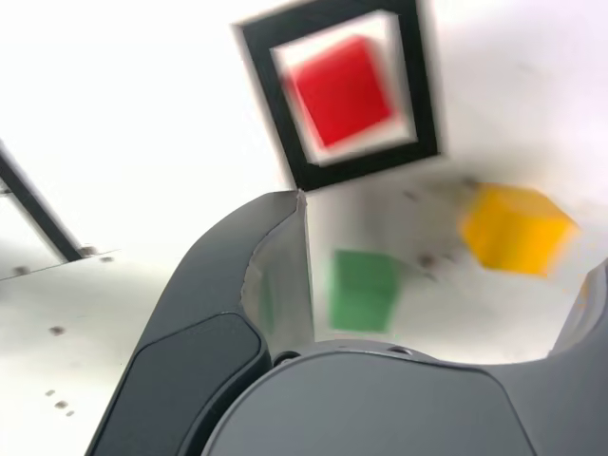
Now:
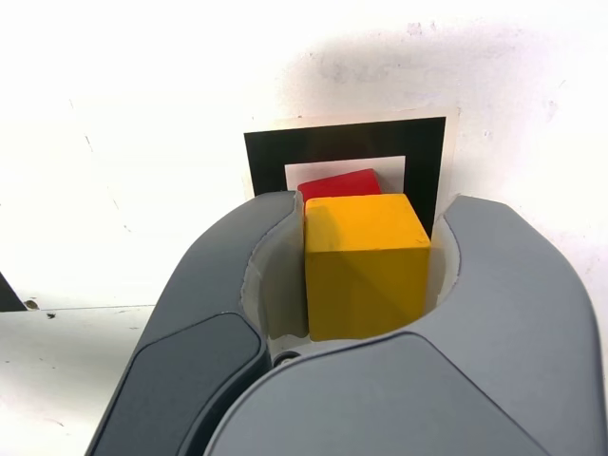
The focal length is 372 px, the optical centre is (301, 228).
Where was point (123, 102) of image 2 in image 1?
[124, 21]
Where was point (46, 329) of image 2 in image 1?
[104, 274]
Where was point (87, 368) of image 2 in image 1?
[147, 311]
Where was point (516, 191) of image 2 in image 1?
[512, 22]
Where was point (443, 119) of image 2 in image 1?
out of view
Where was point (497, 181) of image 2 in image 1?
[489, 16]
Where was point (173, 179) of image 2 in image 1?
[181, 89]
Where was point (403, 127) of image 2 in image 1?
out of view
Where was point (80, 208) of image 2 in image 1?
[109, 140]
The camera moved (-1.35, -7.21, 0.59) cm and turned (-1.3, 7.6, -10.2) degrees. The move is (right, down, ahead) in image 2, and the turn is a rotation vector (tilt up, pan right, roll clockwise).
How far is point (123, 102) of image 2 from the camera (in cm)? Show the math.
In image 1: (124, 21)
Lens distortion: small
With the camera's turn undone = (124, 21) rotated by (1.3, -7.6, 10.2) degrees = (101, -40)
Disparity in y = -40 − 102 = -142 px
Pixels from centre = -40 − 228 = -268 px
Depth = (focal length × move down − pixels from centre × move ahead) / disparity = (372 × (-7.21) − (-268) × 0.59) / (-142) = (-2682.12 − (-158.12)) / (-142) = -2524 / (-142) = 17.8 cm
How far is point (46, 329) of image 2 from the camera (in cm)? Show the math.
In image 1: (104, 274)
Lens distortion: small
With the camera's turn undone = (104, 274) rotated by (1.3, -7.6, 10.2) degrees = (31, 226)
Disparity in y = 226 − 329 = -103 px
Pixels from centre = 226 − 228 = -2 px
Depth = (focal length × move down − pixels from centre × move ahead) / disparity = (372 × (-7.21) − (-2) × 0.59) / (-103) = (-2682.12 − (-1.18)) / (-103) = -2680.94 / (-103) = 26.0 cm
